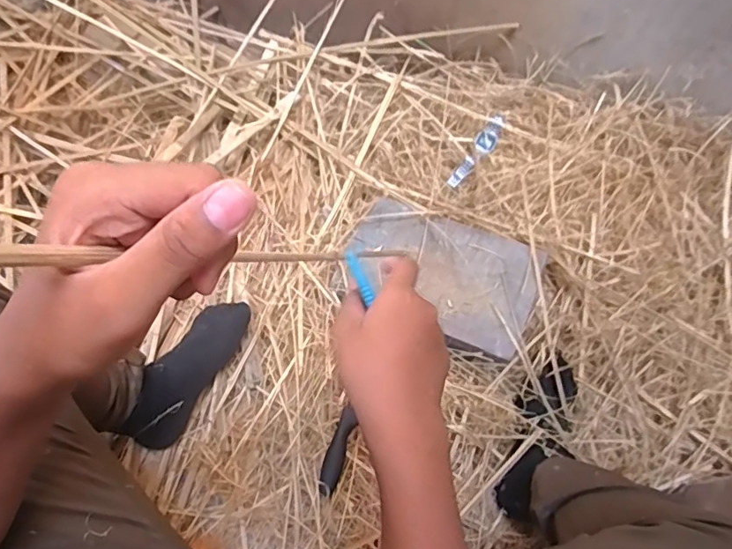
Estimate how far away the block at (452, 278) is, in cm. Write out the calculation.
Edge pixels: (347, 244), (536, 305)
Physical span ≈ 29.3 cm
Span in the image = √((536 − 347)² + (305 − 244)²) = 199 px
Focal length ≈ 540 px
Depth = focal length × physical span ÷ span in the image = 540 × 29.3 ÷ 199 = 79.5 cm
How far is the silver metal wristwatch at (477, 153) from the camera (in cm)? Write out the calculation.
Edge pixels: (501, 115), (452, 188)
Physical span ≈ 14.3 cm
Span in the image = √((501 − 452)² + (188 − 115)²) = 88 px
Depth = focal length × physical span ÷ span in the image = 540 × 14.3 ÷ 88 = 87.8 cm
